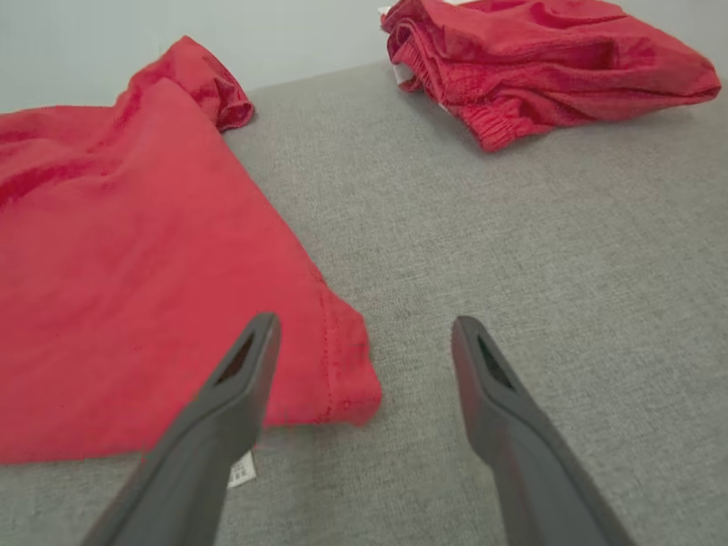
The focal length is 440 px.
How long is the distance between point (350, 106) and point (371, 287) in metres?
0.175

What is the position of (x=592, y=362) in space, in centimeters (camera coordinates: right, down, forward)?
(8.2, 3.2, 15.6)

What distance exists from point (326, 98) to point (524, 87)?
155mm

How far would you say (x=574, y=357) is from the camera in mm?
158

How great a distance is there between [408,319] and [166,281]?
0.104m

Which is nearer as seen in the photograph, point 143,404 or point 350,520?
point 350,520

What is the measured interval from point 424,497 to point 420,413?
1.03 inches

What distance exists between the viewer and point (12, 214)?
0.253 m

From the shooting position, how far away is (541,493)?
6.5cm

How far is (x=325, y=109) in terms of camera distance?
312 millimetres

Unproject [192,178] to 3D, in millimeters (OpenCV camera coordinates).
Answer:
(-85, -47, 217)

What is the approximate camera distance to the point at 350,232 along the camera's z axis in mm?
211

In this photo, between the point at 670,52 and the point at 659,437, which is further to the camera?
the point at 670,52

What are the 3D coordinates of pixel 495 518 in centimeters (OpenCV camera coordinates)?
(3.8, 7.1, 12.6)

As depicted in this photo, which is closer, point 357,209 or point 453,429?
point 453,429

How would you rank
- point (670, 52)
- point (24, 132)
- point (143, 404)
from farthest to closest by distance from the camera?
point (24, 132)
point (670, 52)
point (143, 404)

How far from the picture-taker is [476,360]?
0.091 meters

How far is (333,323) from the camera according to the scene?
157mm

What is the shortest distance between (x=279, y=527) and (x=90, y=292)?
13.9cm

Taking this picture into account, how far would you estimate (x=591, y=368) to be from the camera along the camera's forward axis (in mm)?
155

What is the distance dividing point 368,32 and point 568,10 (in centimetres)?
33.0

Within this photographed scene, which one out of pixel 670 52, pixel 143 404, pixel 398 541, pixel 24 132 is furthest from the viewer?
pixel 24 132

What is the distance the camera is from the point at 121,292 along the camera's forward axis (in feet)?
0.635
